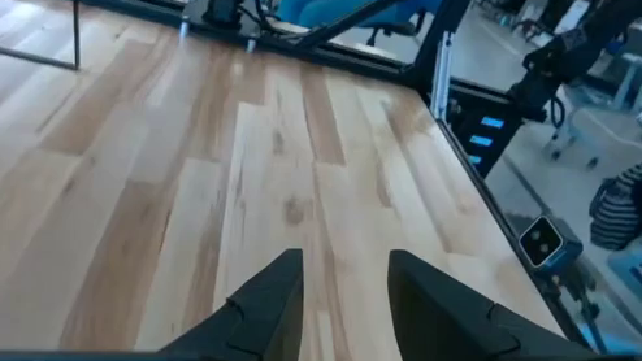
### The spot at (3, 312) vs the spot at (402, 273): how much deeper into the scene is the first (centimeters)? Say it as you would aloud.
Sixteen centimetres.

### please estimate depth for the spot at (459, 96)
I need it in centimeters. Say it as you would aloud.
Eighty-three centimetres.

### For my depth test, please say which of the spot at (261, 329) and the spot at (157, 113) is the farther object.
The spot at (157, 113).

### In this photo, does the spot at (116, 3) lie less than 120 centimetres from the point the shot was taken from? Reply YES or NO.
YES.

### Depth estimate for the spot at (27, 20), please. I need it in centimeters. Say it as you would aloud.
Fifty-five centimetres.

